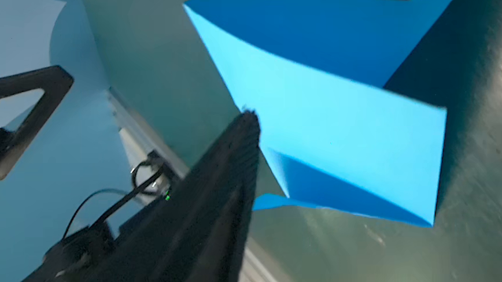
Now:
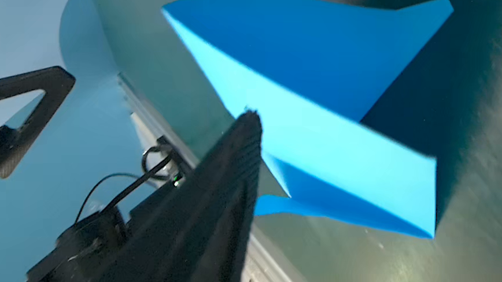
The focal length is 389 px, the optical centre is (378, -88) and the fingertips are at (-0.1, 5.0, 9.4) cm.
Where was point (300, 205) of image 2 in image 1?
[299, 201]
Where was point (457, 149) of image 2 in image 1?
[456, 131]
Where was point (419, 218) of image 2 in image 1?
[419, 205]
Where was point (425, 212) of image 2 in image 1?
[426, 196]
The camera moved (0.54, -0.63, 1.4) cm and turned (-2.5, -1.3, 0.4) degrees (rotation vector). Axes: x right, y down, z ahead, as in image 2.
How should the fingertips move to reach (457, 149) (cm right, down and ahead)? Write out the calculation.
Same point in image 1: (456, 131)
Lens distortion: small
With the camera's turn undone = (456, 131) rotated by (2.5, 1.3, -0.4) degrees = (465, 110)
Disparity in y = 110 - 149 = -39 px
Pixels from centre = 110 - (-88) = 198 px
Depth = (focal length × move down - pixels from centre × move ahead) / disparity = (389 × (-0.63) - 198 × 1.4) / (-39) = (-245.07 - 277.2) / (-39) = -522.27 / (-39) = 13.4 cm
Right of the camera ≈ 2.7 cm
Down from the camera ≈ 7.7 cm
Offset = (right, down, depth) - fingertips = (2.7, 7.7, 13.4) - (-0.1, 5.0, 9.4) = (2.8, 2.7, 4.0) cm
Would closing now pinch that exact spot? no
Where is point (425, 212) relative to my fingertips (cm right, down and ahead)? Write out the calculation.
Same point in image 1: (426, 196)
Lens distortion: small
With the camera's turn undone = (426, 196) rotated by (2.5, 1.3, -0.4) degrees = (435, 171)
Disparity in y = 171 - 212 = -41 px
Pixels from centre = 171 - (-88) = 259 px
Depth = (focal length × move down - pixels from centre × move ahead) / disparity = (389 × (-0.63) - 259 × 1.4) / (-41) = (-245.07 - 362.6) / (-41) = -607.67 / (-41) = 14.8 cm
Right of the camera ≈ 1.8 cm
Down from the camera ≈ 10.7 cm
Offset = (right, down, depth) - fingertips = (1.8, 10.7, 14.8) - (-0.1, 5.0, 9.4) = (1.9, 5.7, 5.4) cm
Would closing now pinch that exact spot? no
